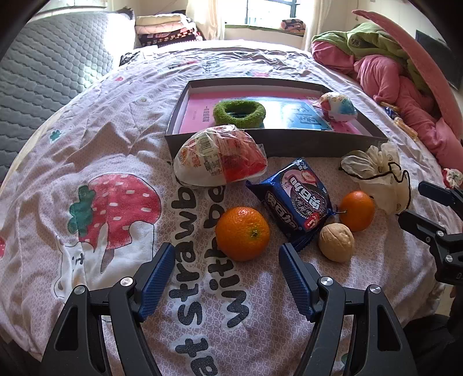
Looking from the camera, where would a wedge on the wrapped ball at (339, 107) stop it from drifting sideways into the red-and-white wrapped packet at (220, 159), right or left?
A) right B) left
B

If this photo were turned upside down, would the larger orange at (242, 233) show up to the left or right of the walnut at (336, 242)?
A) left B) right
B

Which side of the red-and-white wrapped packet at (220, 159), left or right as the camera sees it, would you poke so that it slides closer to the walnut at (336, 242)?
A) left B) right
A

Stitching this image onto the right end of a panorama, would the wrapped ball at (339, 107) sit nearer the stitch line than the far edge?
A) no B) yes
A

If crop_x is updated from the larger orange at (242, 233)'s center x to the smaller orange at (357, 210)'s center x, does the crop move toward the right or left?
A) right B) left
A

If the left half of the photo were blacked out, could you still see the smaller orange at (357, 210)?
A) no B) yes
B

